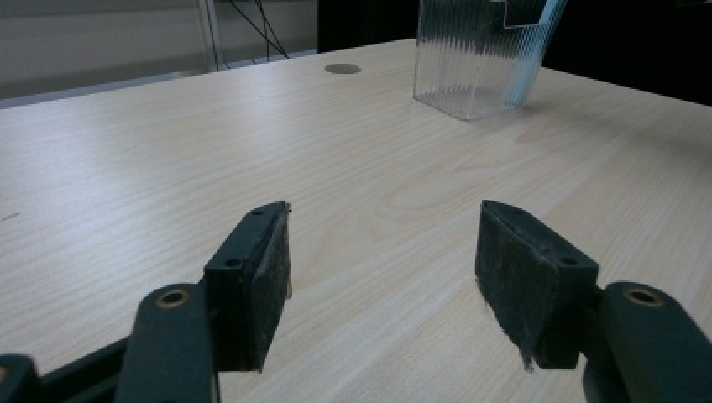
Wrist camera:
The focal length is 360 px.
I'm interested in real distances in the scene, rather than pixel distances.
- direct distance the spot at column 52, row 41–the spot at column 284, row 34: 84.7 cm
- the spot at column 52, row 41/the spot at column 356, row 121 farther from lens: the spot at column 52, row 41
- the spot at column 338, row 256 observed depth: 19.1 cm
- the spot at column 61, row 71 range from camera: 122.5 cm
- camera depth of the spot at column 284, row 34: 164.4 cm
- the spot at column 602, row 269 depth from viewpoint: 19.5 cm
